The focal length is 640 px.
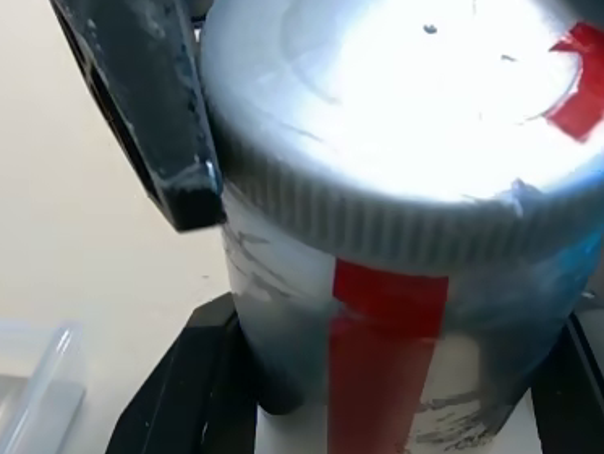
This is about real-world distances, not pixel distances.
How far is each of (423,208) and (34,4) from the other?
60.4cm

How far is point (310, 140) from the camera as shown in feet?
0.230

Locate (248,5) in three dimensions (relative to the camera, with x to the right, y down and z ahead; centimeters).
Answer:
(-0.7, -2.8, 8.6)

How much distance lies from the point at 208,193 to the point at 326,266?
1.7 cm

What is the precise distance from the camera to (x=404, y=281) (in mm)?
74

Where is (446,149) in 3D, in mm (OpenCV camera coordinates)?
(15, -8, 68)

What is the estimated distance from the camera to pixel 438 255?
0.069m

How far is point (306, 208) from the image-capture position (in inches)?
2.79

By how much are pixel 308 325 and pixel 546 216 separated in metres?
0.036

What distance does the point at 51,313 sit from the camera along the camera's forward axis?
0.296 metres

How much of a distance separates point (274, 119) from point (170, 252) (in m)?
0.272

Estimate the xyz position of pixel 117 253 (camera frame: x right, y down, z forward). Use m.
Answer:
(-0.093, 0.014, 0.332)

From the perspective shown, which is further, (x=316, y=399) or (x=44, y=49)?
(x=44, y=49)

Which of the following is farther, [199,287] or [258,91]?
[199,287]

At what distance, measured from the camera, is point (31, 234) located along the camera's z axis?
1.117ft

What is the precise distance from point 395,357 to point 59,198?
317 millimetres

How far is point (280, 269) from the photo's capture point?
8.2 cm

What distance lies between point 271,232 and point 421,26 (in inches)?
1.26

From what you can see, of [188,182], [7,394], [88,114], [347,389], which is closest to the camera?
[188,182]

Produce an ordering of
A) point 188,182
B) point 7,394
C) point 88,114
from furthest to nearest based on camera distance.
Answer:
point 88,114, point 7,394, point 188,182

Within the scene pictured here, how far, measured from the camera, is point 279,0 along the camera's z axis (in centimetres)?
8.6

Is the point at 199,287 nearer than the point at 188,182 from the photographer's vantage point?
No

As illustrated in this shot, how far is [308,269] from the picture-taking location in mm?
78
